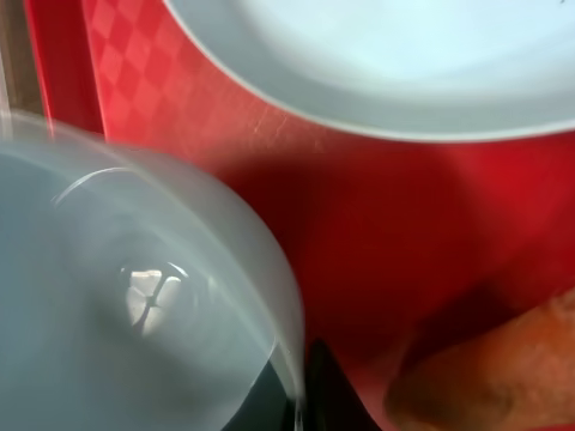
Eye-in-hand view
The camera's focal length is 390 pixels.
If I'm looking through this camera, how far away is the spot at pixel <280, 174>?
That's 0.119 meters.
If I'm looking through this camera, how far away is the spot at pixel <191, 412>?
That's 0.123 meters.
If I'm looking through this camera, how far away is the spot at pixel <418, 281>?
That's 0.100 meters.
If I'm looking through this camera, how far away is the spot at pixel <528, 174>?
That's 0.084 meters.
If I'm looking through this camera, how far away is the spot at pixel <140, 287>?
That's 0.128 meters.
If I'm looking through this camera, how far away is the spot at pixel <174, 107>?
That's 0.140 meters.
